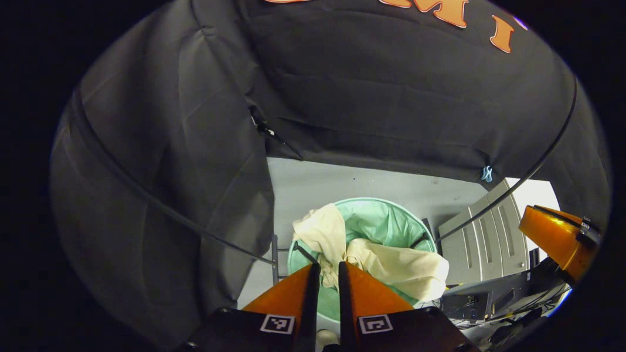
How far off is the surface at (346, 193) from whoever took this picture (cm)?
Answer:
107.7cm, roughly.
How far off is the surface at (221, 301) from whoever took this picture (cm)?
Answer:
63.8cm, roughly.
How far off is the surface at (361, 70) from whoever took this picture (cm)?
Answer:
62.2cm, roughly.
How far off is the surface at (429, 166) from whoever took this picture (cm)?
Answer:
103.0cm, roughly.
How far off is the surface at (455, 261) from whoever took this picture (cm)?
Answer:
60.6cm, roughly.
